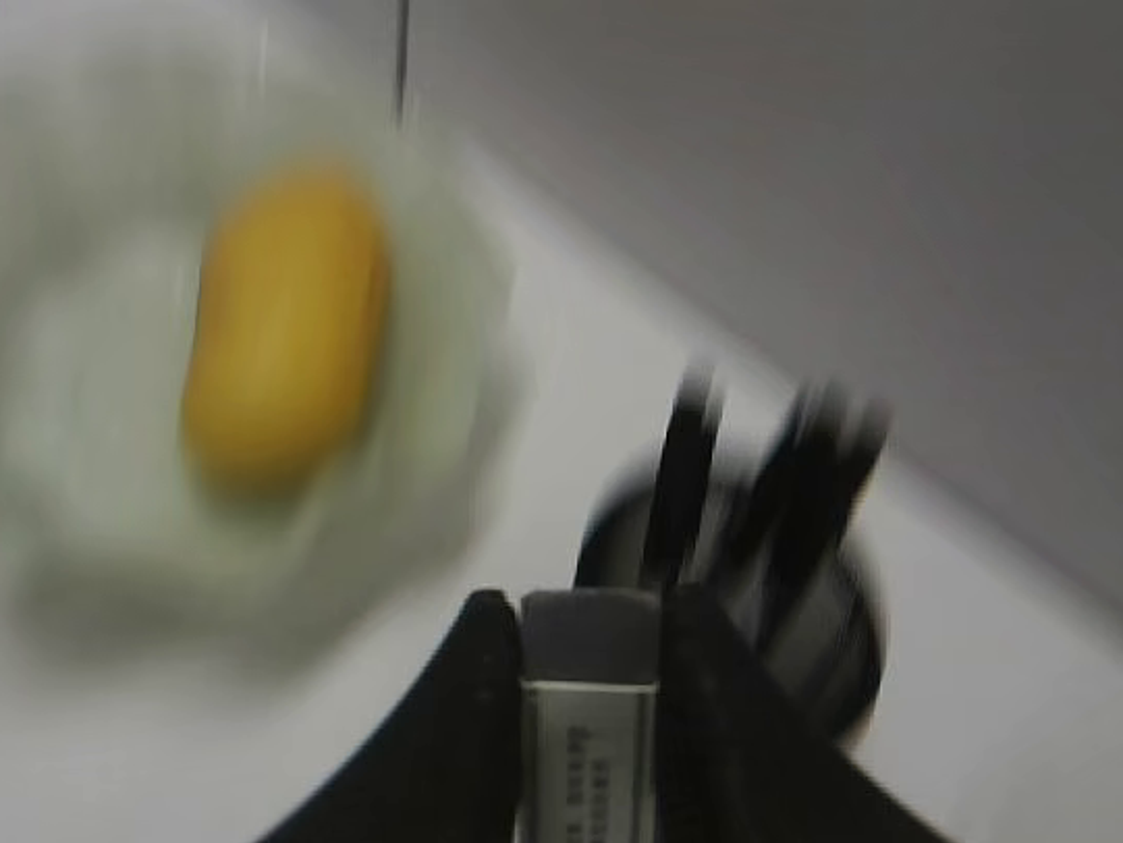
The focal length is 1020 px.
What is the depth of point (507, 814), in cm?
10.0
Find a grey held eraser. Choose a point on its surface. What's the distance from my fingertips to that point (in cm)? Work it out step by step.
Where the fingertips would meet: pixel (593, 674), depth: about 12.1 cm
Grey held eraser: pixel (586, 833), depth: about 10.5 cm
Ahead = object depth - fingertip depth = 10.5 - 12.1 = -1.6 cm
Right of the fingertips: about -0.1 cm
Down from the fingertips: about 1.3 cm
Straight-line distance = sqrt(ahead^2 + right^2 + down^2) = sqrt((-1.6)^2 + (-0.1)^2 + 1.3^2) = 2.1 cm
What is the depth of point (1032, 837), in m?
0.34
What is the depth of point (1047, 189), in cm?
31.9
